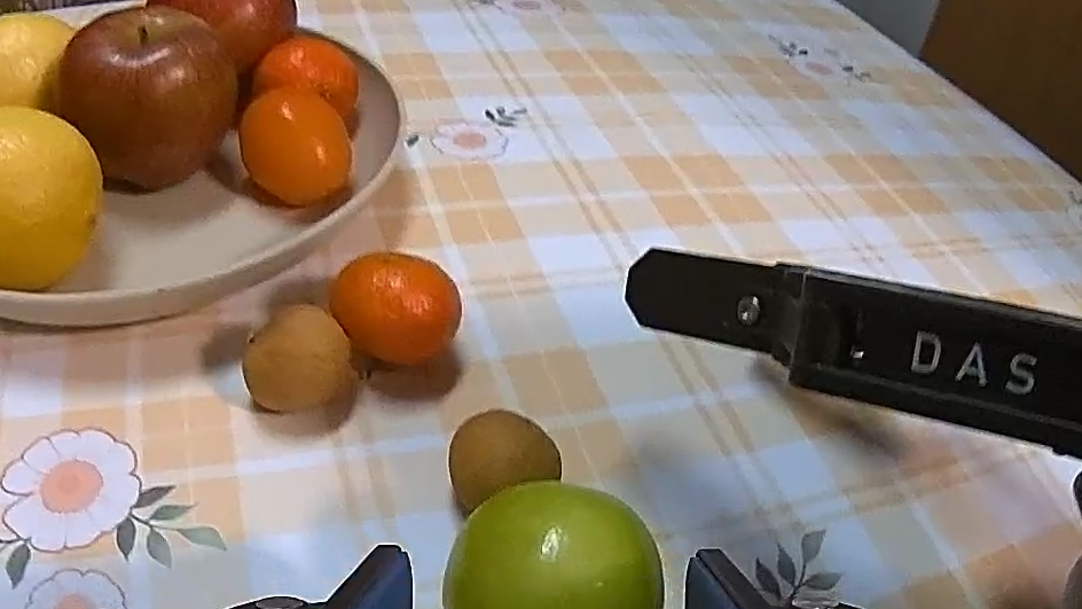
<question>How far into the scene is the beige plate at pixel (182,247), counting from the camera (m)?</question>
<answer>0.262 m from the camera.</answer>
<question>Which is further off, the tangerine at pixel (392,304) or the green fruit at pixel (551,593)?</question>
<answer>The tangerine, I'd say.</answer>
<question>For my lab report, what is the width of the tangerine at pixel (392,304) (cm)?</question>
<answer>My estimate is 3.6 cm.</answer>
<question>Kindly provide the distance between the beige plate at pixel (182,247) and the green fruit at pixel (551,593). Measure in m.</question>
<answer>approx 0.188 m</answer>
